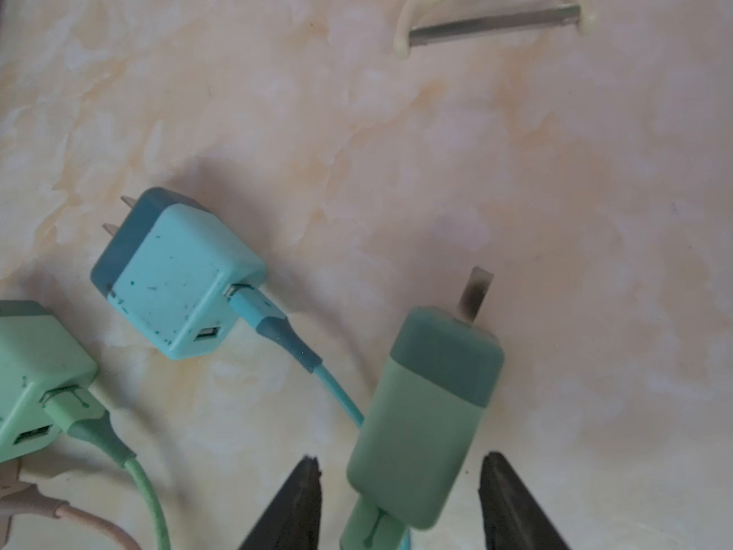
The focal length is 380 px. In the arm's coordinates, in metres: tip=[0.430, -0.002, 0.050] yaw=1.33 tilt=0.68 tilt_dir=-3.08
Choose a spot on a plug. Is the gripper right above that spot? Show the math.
Plug: pixel (423, 412)
Spot straight below the gripper: (395, 475)
Error right in the image ≈ 0.008 m
Error up in the image ≈ 0.014 m
Image right, in the arm's axes = (cos(yaw), sin(yaw)) = (cos(1.33), sin(1.33)) = (0.238, 0.971)
Image up, in the arm's axes = (-sin(yaw), cos(yaw)) = (-0.971, 0.238)
Move = error right × image right + error up × image up = 0.008 × (0.238, 0.971) + 0.014 × (-0.971, 0.238) = (-0.012, 0.011) m
New position = tip + move = (0.430, -0.002) + (-0.012, 0.011) = (0.418, 0.009) m
Distance to move = √((-0.012)² + 0.011²) = 0.016 m
Lined up (within 0.02 m)? 0.016 < 0.02, so yes
